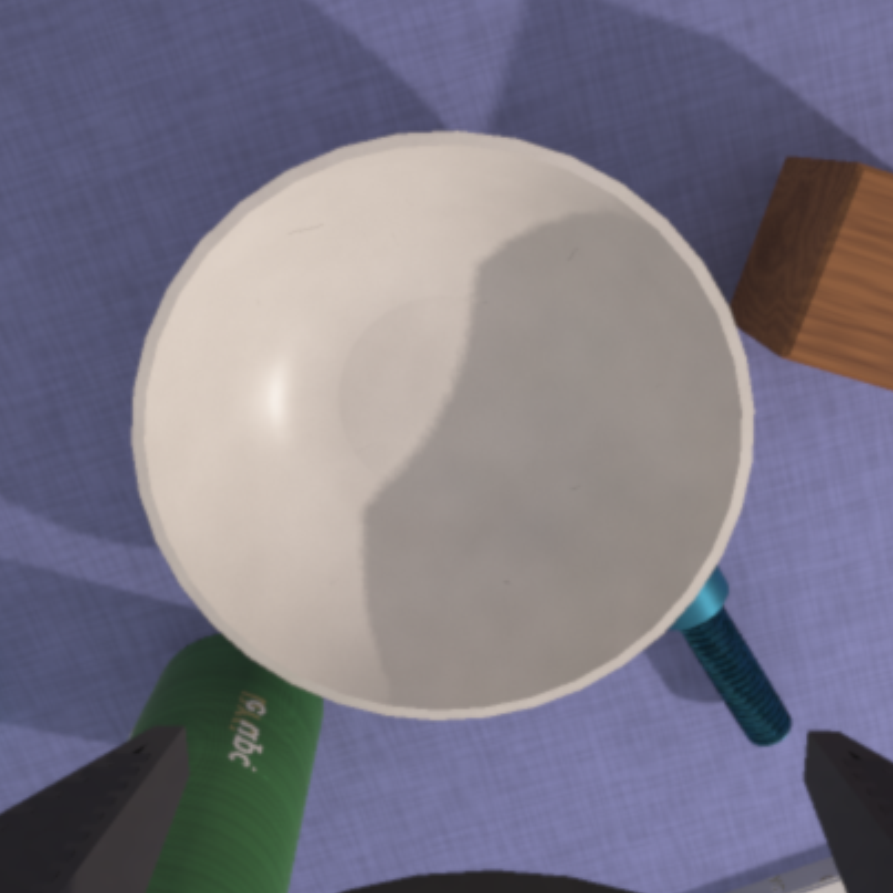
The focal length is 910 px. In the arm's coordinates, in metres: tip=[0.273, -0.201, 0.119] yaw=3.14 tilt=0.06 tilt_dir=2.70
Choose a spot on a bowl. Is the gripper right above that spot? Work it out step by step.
Bowl: at (442, 426)
Spot straight below the gripper: (464, 399)
Error right in the image: about -0.007 m
Error up in the image: about -0.008 m
Image right, in the arm's axes = (cos(yaw), sin(yaw)) = (cos(3.14), sin(3.14)) = (-1.000, 0.002)
Image up, in the arm's axes = (-sin(yaw), cos(yaw)) = (-0.002, -1.000)
Move = error right * image right + error up * image up = -0.007 * (-1.000, 0.002) + (-0.008) * (-0.002, -1.000) = (0.007, 0.008) m
Target = tip + move = (0.273, -0.201) + (0.007, 0.008) = (0.280, -0.193) m
Distance to move = sqrt(0.007^2 + 0.008^2) = 0.011 m
Lined up (within 0.02 m)? 0.011 < 0.02, so yes
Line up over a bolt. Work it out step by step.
Bolt: at (732, 663)
Spot straight below the gripper: (464, 399)
Error right in the image: about 0.079 m
Error up in the image: about -0.080 m
Image right, in the arm's axes = (cos(yaw), sin(yaw)) = (cos(3.14), sin(3.14)) = (-1.000, 0.002)
Image up, in the arm's axes = (-sin(yaw), cos(yaw)) = (-0.002, -1.000)
Move = error right * image right + error up * image up = 0.079 * (-1.000, 0.002) + (-0.080) * (-0.002, -1.000) = (-0.079, 0.080) m
Target = tip + move = (0.273, -0.201) + (-0.079, 0.080) = (0.194, -0.121) m
Distance to move = sqrt((-0.079)^2 + 0.080^2) = 0.112 m
Lined up already (within 0.02 m)? 0.112 >= 0.02, so no
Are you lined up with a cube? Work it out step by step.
Cube: at (880, 278)
Spot straight below the gripper: (464, 399)
Error right in the image: about 0.097 m
Error up in the image: about 0.042 m
Image right, in the arm's axes = (cos(yaw), sin(yaw)) = (cos(3.14), sin(3.14)) = (-1.000, 0.002)
Image up, in the arm's axes = (-sin(yaw), cos(yaw)) = (-0.002, -1.000)
Move = error right * image right + error up * image up = 0.097 * (-1.000, 0.002) + 0.042 * (-0.002, -1.000) = (-0.097, -0.042) m
Target = tip + move = (0.273, -0.201) + (-0.097, -0.042) = (0.176, -0.243) m
Distance to move = sqrt((-0.097)^2 + (-0.042)^2) = 0.106 m
Lined up (within 0.02 m)? 0.106 >= 0.02, so no
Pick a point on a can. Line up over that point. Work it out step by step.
Can: at (233, 774)
Spot straight below the gripper: (464, 399)
Error right in the image: about -0.060 m
Error up in the image: about -0.077 m
Image right, in the arm's axes = (cos(yaw), sin(yaw)) = (cos(3.14), sin(3.14)) = (-1.000, 0.002)
Image up, in the arm's axes = (-sin(yaw), cos(yaw)) = (-0.002, -1.000)
Move = error right * image right + error up * image up = -0.060 * (-1.000, 0.002) + (-0.077) * (-0.002, -1.000) = (0.060, 0.077) m
Target = tip + move = (0.273, -0.201) + (0.060, 0.077) = (0.333, -0.124) m
Distance to move = sqrt(0.060^2 + 0.077^2) = 0.098 m
Lined up already (within 0.02 m)? 0.098 >= 0.02, so no
